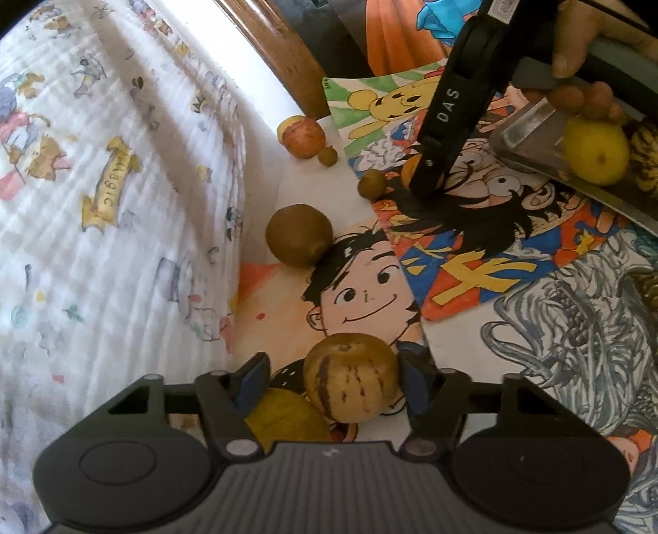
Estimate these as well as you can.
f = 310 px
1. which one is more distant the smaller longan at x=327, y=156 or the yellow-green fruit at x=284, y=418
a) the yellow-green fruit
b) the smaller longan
b)
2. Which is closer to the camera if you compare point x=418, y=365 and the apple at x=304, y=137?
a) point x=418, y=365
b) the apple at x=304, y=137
a)
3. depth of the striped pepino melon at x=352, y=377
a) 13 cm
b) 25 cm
a)
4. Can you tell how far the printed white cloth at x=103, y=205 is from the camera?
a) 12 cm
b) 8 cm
a)
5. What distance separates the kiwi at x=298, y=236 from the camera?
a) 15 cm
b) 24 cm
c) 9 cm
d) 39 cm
b)
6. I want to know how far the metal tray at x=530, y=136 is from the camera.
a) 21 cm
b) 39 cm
a)
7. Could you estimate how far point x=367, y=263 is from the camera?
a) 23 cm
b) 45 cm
a)
